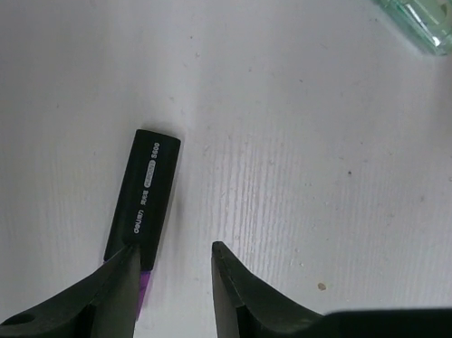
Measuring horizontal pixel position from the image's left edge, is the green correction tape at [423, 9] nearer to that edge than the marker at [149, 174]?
no
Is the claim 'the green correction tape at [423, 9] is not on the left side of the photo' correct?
yes
